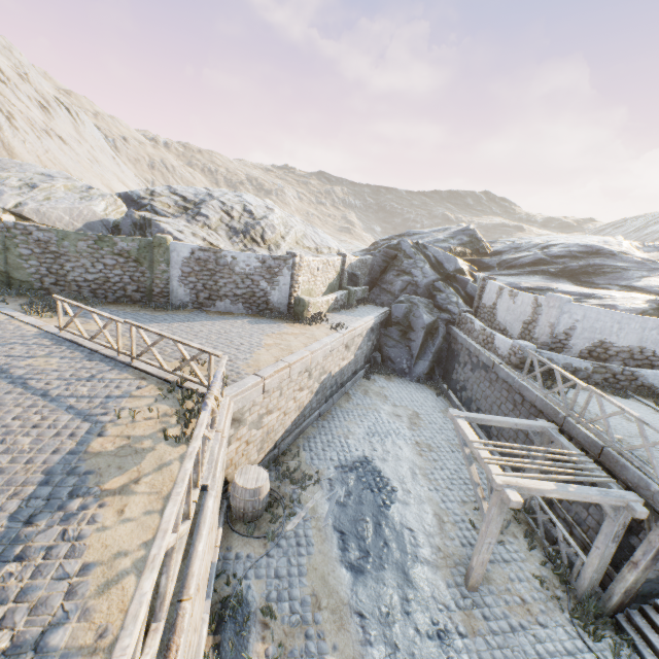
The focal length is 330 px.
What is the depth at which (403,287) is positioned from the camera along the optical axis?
71.4 feet

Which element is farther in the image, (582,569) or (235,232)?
(235,232)

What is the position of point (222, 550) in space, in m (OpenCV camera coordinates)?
(-2.58, 5.34, 7.97)

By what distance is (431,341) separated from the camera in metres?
19.8

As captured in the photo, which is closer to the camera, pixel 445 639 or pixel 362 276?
pixel 445 639

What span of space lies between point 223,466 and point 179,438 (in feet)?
7.84

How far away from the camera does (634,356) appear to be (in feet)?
43.0

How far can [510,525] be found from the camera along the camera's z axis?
9.94m

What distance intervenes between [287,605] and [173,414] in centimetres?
474

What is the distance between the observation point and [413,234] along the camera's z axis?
102ft

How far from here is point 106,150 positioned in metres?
67.2

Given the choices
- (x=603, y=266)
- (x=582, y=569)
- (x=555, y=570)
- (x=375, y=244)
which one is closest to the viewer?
(x=582, y=569)

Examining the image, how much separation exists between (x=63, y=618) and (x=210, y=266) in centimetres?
1354

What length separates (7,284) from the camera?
14.1m

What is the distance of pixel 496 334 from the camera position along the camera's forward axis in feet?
50.6

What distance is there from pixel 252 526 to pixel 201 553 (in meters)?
4.43

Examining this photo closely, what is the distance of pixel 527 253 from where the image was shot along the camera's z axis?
26672 mm

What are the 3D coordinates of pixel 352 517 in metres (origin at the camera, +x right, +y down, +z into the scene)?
(0.66, 5.38, 9.43)

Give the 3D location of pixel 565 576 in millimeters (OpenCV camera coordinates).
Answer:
(6023, 6286, 8398)

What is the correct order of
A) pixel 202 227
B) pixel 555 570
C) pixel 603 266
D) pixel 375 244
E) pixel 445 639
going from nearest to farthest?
1. pixel 445 639
2. pixel 555 570
3. pixel 202 227
4. pixel 603 266
5. pixel 375 244

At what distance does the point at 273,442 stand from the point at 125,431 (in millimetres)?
5283

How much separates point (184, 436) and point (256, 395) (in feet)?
9.49

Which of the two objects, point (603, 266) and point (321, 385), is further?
point (603, 266)
